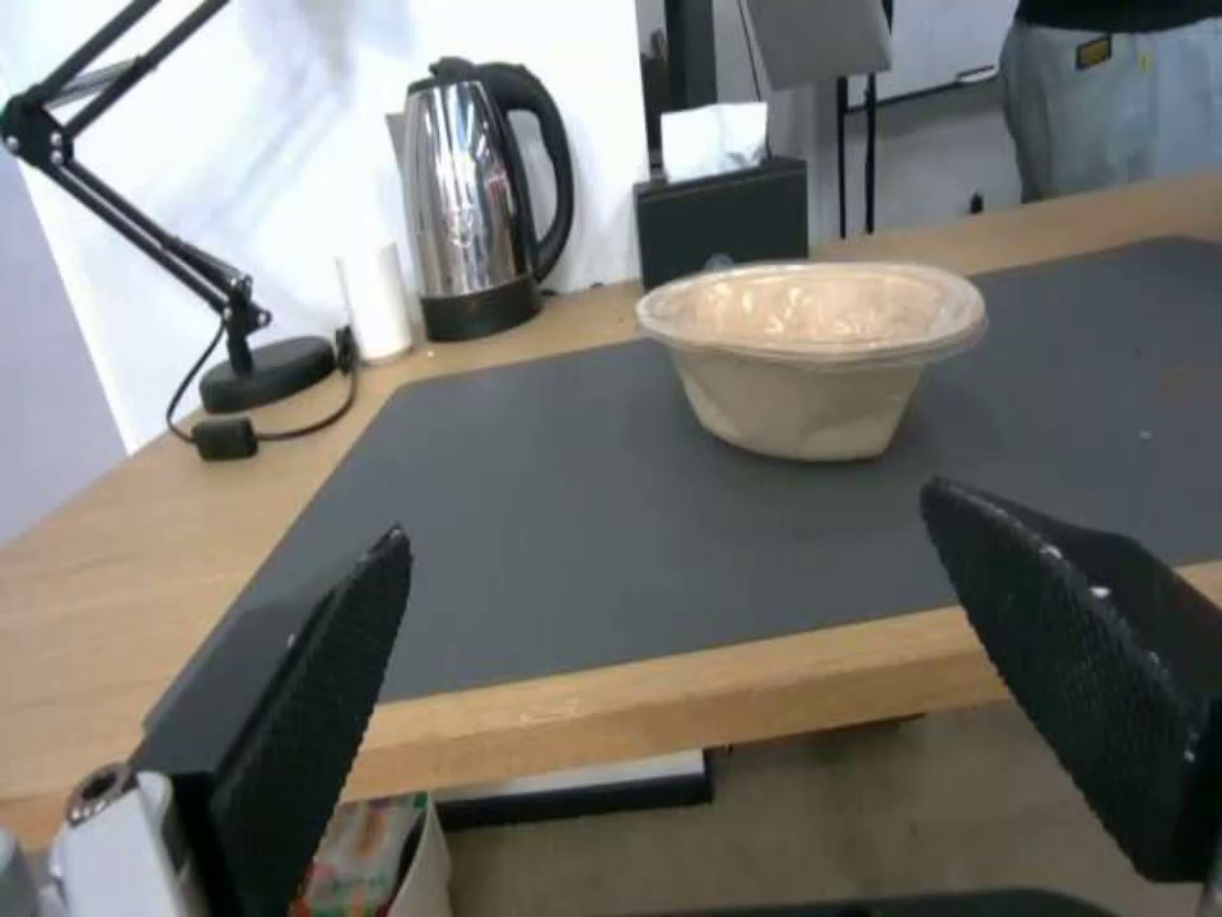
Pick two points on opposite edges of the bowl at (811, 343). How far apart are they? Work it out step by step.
Actual size ≈ 11.7 cm
Edge pixels: (811, 263), (811, 461)
Size in the image = 461 - 263 = 198 px
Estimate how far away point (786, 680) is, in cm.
22.0
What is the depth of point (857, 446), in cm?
32.3
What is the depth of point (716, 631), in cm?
24.6
